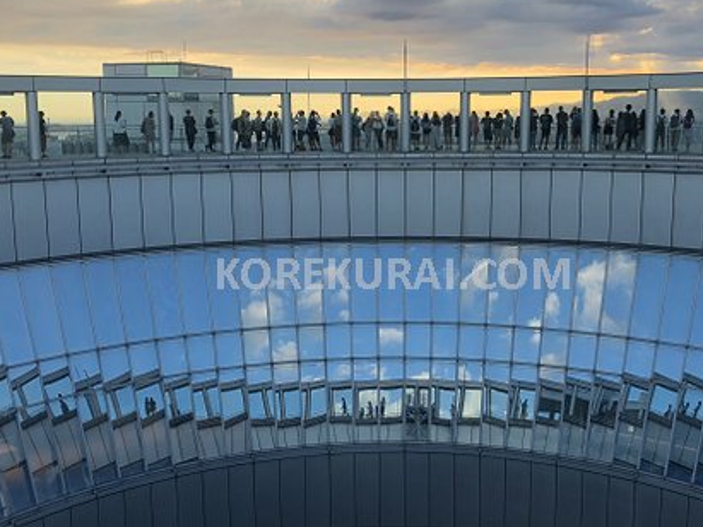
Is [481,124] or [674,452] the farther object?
[481,124]

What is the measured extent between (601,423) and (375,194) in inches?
329

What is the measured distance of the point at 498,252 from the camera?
81.9 ft

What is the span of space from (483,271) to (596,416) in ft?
15.8

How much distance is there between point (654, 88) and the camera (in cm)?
2411

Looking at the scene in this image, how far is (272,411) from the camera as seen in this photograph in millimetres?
24162

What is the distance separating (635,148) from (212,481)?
45.1 feet

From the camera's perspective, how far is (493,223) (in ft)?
81.5

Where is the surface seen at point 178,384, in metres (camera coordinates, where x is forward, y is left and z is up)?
(23.40, 4.28, -3.00)

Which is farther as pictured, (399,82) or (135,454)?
(399,82)

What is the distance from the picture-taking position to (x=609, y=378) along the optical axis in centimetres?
2336

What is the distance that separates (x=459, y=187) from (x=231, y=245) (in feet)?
20.4

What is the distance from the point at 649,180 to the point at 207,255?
11.4 m

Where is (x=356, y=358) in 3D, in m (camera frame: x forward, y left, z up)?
(25.15, -0.14, -2.55)

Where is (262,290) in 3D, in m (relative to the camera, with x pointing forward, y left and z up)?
(24.85, 2.34, -0.70)

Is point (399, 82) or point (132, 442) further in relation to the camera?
point (399, 82)

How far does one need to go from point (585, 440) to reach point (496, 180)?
7.12 meters

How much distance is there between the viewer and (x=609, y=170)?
23.6 meters

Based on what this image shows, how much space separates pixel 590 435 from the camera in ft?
75.5

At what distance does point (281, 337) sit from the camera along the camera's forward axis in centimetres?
2486

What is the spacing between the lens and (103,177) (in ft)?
74.9
